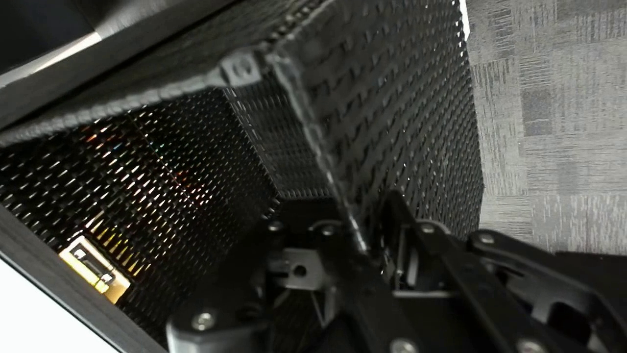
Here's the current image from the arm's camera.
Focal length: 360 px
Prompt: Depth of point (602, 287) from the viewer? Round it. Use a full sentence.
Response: The depth of point (602, 287) is 10 cm.

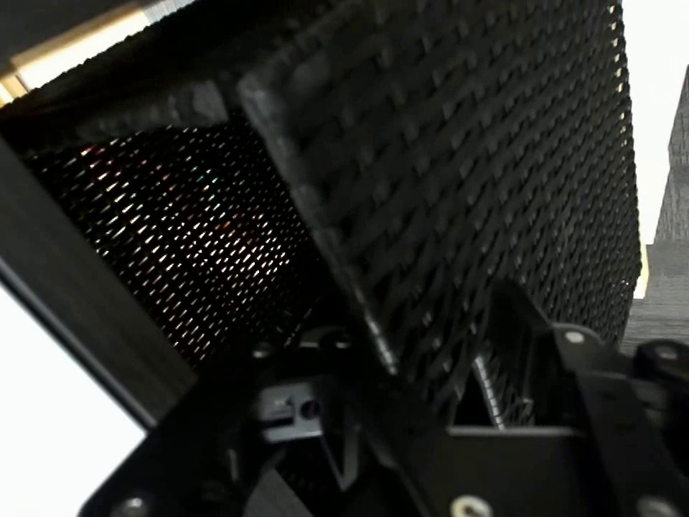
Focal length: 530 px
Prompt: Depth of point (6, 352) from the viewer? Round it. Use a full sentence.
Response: The depth of point (6, 352) is 11 cm.

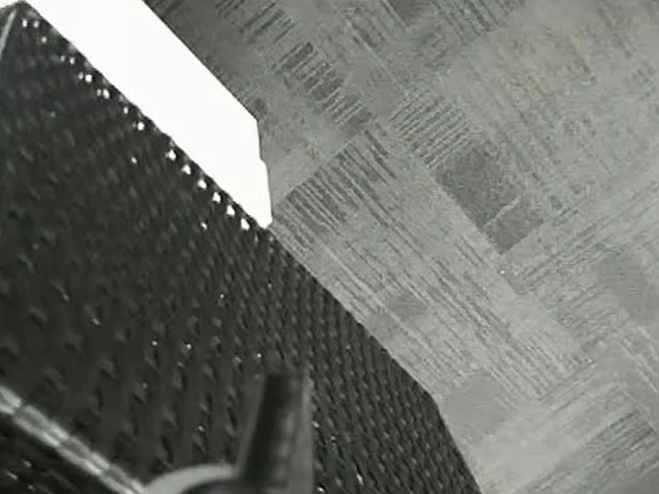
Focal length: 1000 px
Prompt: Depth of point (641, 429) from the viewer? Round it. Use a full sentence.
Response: The depth of point (641, 429) is 185 cm.

